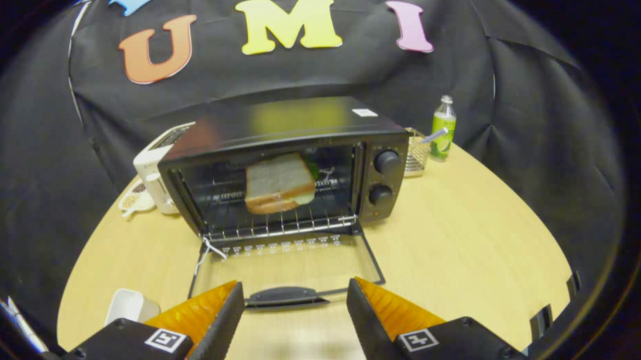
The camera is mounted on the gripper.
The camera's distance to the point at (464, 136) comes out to 0.848 m.
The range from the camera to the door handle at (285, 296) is 0.238 m.
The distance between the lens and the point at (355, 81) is 0.674 m.
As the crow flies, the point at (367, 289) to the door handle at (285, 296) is 0.163 m.
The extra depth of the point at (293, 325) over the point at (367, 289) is 0.086 m.
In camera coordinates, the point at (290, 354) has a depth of 0.170 m.
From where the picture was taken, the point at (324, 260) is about 0.301 m away.
